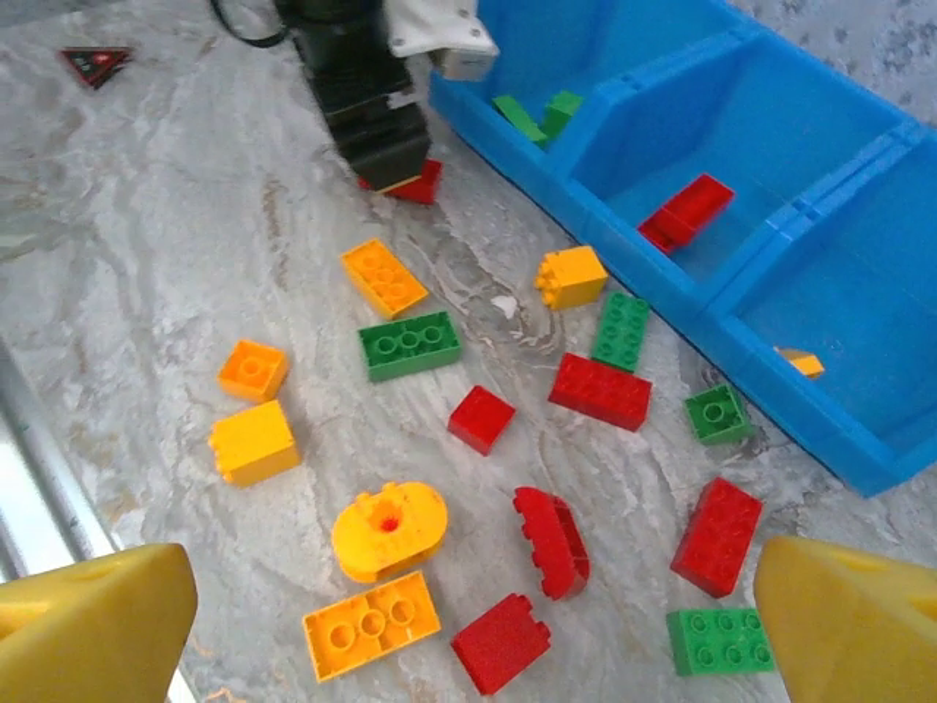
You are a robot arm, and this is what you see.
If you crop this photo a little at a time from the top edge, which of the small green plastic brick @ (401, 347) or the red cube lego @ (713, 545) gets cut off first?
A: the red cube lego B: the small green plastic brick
B: the small green plastic brick
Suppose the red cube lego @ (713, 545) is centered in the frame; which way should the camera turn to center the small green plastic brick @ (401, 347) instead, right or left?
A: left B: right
A: left
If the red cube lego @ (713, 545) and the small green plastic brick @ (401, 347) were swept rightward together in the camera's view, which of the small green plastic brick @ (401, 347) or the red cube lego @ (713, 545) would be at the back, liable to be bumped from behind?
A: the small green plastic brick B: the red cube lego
A: the small green plastic brick
